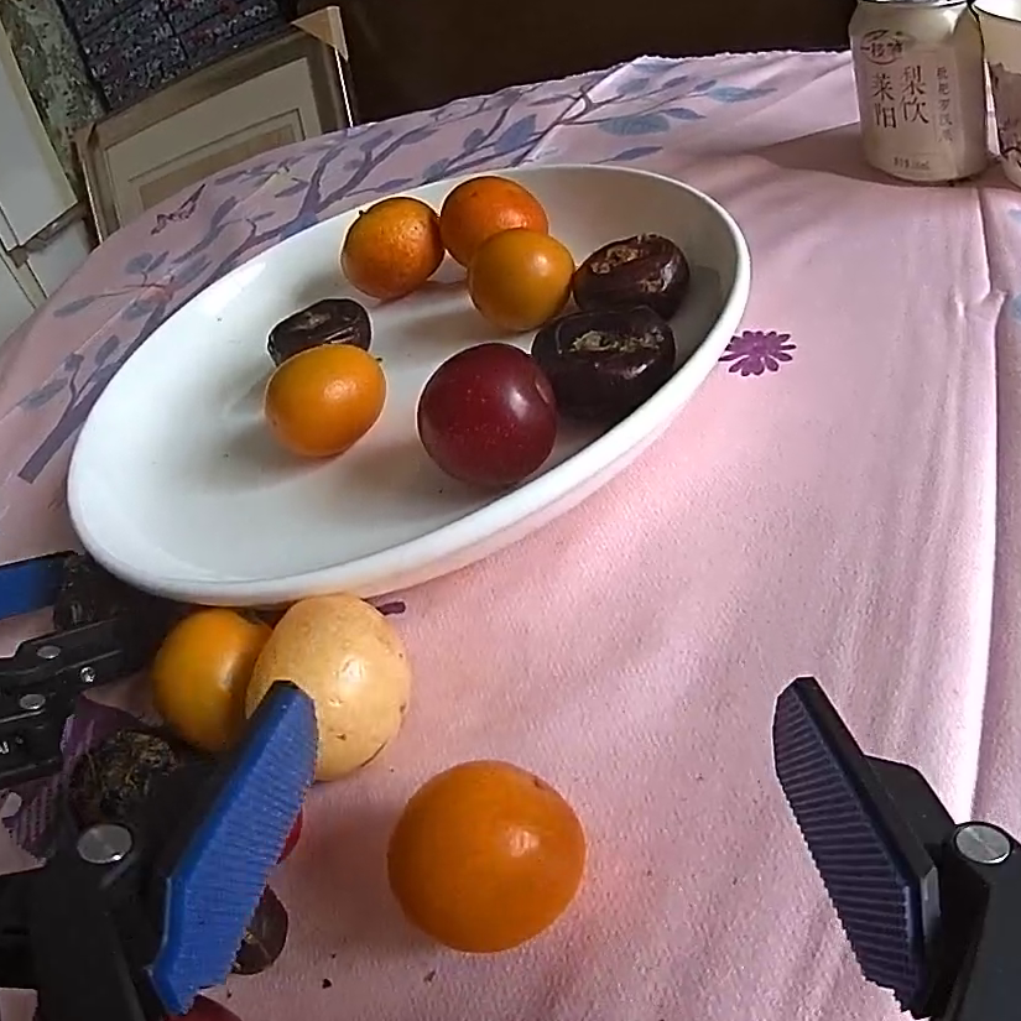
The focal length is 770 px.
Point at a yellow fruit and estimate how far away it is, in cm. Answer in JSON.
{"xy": [333, 646], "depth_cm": 15.7}
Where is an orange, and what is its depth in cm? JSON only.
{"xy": [484, 859], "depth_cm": 12.0}
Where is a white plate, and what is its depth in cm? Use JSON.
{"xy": [188, 501], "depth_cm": 25.2}
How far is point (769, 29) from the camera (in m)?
0.921
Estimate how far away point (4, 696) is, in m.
0.154
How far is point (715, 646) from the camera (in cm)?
17.2
